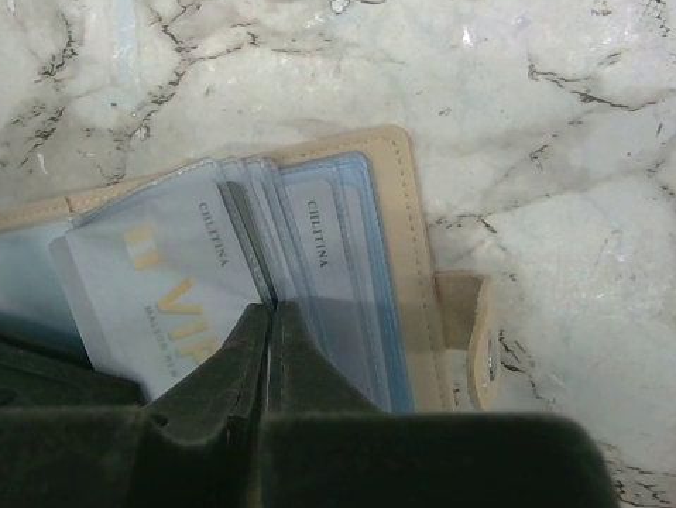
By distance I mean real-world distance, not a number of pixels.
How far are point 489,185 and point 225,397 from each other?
9.2cm

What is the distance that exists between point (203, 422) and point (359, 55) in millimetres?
104

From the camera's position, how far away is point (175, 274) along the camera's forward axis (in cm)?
15.2

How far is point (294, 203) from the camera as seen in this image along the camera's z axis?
5.75 inches

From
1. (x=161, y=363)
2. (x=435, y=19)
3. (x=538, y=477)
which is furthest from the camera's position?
(x=161, y=363)

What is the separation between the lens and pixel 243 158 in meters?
0.148

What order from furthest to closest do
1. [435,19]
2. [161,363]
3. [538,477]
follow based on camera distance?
[161,363], [435,19], [538,477]

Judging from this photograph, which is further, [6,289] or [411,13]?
[6,289]

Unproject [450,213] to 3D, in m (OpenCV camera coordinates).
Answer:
(0.030, -0.011, 0.148)

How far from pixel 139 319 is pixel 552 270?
0.114m

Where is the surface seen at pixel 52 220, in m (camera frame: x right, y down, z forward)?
(-0.088, -0.010, 0.164)

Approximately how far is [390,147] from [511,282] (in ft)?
0.158

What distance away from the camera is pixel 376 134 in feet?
0.479

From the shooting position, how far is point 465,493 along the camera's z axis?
0.104 feet

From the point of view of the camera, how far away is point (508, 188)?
145 mm

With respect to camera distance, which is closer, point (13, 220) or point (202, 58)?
point (202, 58)

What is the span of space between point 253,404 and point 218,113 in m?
0.096

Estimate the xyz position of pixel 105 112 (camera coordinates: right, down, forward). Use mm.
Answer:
(-69, -42, 157)

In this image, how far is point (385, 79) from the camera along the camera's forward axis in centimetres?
14.3

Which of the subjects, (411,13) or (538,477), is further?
(411,13)

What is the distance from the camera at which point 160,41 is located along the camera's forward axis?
0.492ft

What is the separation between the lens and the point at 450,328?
153 mm

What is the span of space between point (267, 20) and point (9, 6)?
0.080 m
